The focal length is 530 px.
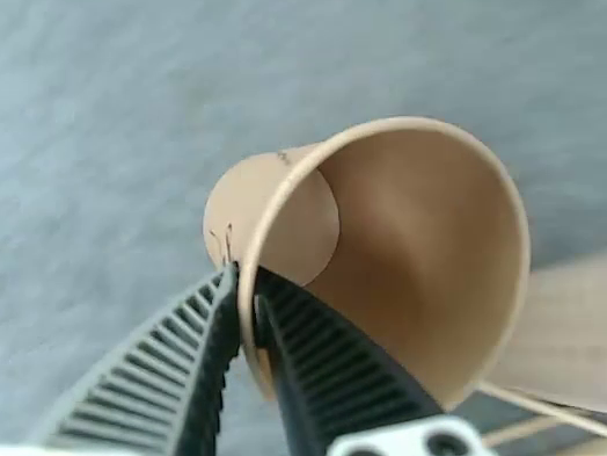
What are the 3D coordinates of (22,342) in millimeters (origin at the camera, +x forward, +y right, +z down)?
(292, -157, 64)

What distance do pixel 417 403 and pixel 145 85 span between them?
0.907 feet

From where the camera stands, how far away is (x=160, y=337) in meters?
0.10

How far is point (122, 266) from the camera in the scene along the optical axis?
0.999 feet

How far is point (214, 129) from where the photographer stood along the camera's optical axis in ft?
1.05

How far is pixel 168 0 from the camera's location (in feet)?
1.05

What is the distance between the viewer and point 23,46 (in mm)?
305

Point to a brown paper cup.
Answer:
(412, 251)

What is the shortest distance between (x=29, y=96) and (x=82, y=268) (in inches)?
4.18

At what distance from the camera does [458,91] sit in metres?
0.35

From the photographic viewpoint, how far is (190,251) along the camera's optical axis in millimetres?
314

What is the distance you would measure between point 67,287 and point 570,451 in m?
0.32

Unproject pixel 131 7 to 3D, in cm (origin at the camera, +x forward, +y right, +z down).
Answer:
(31.5, -10.5, -13.4)

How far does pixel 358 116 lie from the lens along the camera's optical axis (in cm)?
33.4

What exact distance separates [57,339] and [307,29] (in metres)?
0.24
